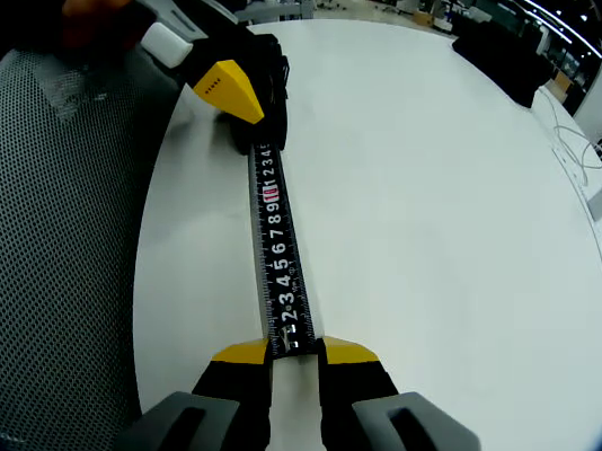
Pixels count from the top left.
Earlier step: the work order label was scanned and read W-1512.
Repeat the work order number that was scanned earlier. W-1512
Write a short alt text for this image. A gripper holds the end of a black tape measure stretched over a white table.
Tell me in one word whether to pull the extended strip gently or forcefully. Gently
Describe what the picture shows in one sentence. A gripper with yellow-and-black fingers is at the end of a black tape measure with white numbers, which extends across a white tabletop from a black and yellow case, with a dark mesh surface on the left.
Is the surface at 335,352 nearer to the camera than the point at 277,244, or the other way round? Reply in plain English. Going with the surface at 335,352.
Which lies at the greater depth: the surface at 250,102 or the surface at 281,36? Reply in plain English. That's the surface at 281,36.
